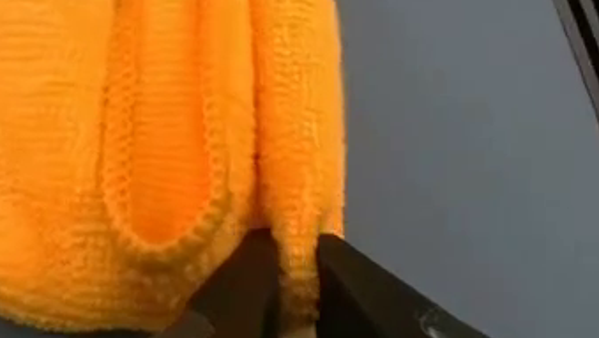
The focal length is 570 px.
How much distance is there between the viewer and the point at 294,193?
0.100 m

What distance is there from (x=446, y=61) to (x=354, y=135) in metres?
0.047

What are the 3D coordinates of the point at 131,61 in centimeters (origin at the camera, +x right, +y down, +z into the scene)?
(-3.4, -2.2, 11.4)

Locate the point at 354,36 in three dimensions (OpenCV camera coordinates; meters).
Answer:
(0.015, -0.038, 0.165)

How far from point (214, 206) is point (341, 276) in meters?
0.026

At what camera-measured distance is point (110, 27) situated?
0.118m

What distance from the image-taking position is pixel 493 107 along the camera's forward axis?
0.182m

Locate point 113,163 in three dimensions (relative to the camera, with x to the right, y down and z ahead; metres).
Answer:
(-0.035, -0.001, 0.104)

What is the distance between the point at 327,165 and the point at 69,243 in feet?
0.159

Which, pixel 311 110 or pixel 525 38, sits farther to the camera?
pixel 525 38

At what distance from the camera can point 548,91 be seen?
19.5 centimetres

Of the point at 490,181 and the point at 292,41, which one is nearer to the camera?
the point at 292,41

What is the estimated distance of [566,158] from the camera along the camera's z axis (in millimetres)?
186

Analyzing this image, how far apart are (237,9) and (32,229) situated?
0.057 meters

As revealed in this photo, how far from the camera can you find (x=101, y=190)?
10.2 centimetres

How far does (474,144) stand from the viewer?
0.565 feet

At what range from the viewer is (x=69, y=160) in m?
0.103

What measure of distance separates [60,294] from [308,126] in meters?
0.053

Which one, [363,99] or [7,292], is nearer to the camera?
[7,292]

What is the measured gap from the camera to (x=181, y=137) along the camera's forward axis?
0.105 metres

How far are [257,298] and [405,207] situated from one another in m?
0.082
